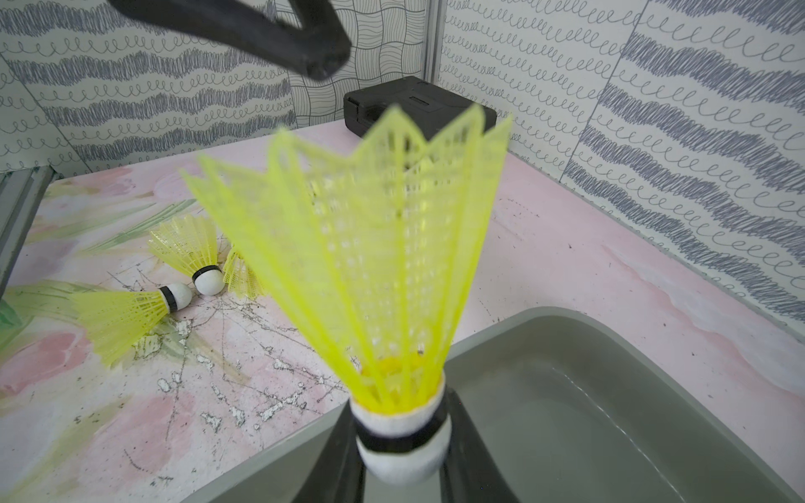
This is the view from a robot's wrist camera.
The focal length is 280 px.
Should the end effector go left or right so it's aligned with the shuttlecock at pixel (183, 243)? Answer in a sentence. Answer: Relative to the gripper, the shuttlecock at pixel (183, 243) is on the left.
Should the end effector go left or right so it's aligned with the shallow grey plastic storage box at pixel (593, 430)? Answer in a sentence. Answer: Relative to the gripper, the shallow grey plastic storage box at pixel (593, 430) is on the right.
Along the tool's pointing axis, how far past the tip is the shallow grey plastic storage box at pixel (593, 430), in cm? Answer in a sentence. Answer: The approach depth from the fingertips to the shallow grey plastic storage box at pixel (593, 430) is about 7.9 centimetres.
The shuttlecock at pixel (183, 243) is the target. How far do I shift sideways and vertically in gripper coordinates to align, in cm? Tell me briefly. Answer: Go 22.7 centimetres to the left and 4.1 centimetres down.
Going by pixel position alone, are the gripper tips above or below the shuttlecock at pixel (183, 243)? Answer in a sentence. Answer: In the photo, the gripper tips are below the shuttlecock at pixel (183, 243).
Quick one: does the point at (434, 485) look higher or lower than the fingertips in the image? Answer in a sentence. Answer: In the image, the point at (434, 485) appears lower than the fingertips.
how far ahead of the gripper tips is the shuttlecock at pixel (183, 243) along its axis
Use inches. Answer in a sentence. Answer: The approach depth from the fingertips to the shuttlecock at pixel (183, 243) is about 7.8 inches.
